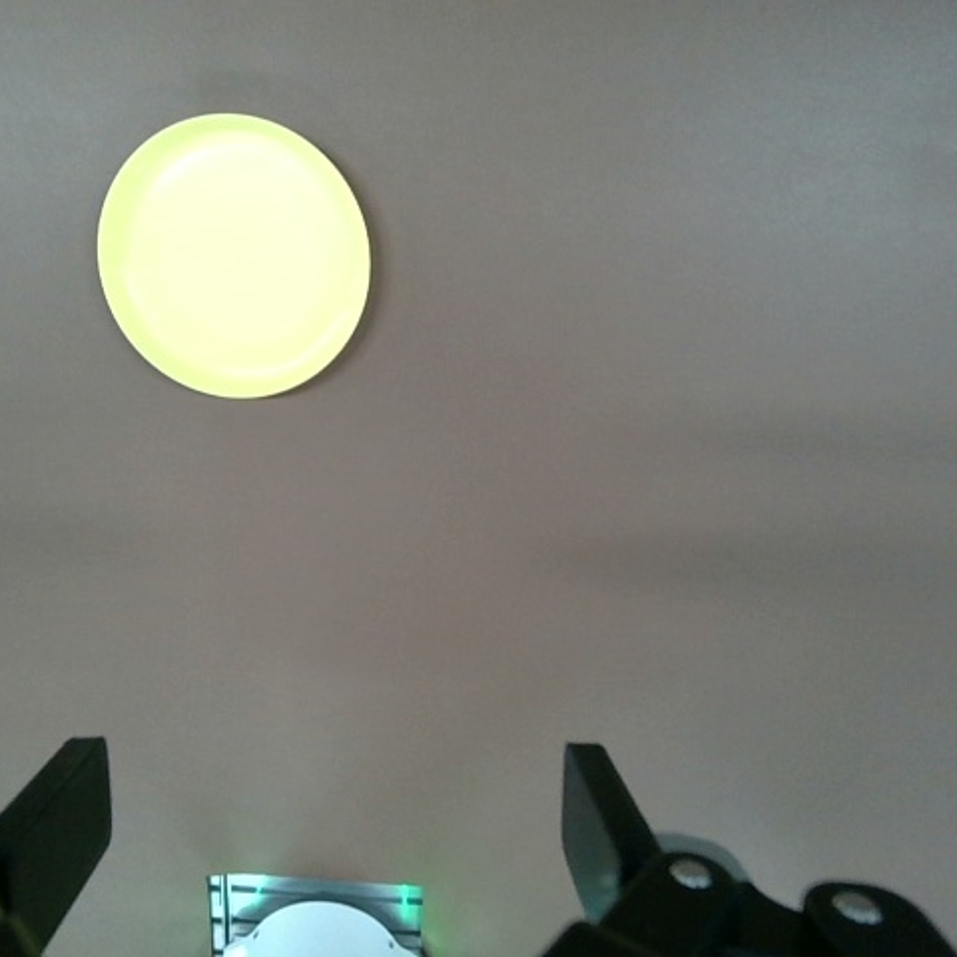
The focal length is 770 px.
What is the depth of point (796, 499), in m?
0.570
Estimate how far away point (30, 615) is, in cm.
62.7
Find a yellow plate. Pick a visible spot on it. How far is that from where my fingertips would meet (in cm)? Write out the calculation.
Where the fingertips would meet: pixel (345, 762), depth ≈ 16.4 cm
Yellow plate: pixel (234, 238), depth ≈ 52.7 cm
Forward = object depth − fingertip depth = 52.7 − 16.4 = 36.3 cm
Right of the fingertips ≈ -10.0 cm
Down from the fingertips ≈ -22.6 cm
Straight-line distance = √(forward² + right² + down²) = √(36.3² + (-10.0)² + (-22.6)²) = 43.9 cm
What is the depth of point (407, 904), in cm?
70.3
